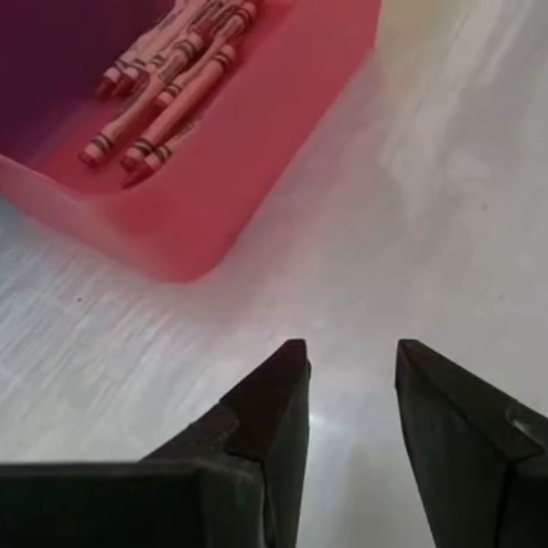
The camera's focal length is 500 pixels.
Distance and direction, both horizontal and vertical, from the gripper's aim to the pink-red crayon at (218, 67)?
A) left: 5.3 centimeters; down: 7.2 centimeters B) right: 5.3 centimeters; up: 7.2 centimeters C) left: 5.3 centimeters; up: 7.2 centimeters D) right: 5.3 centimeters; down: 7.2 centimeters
C)

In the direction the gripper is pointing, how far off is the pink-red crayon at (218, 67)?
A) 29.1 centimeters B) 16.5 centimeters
B)

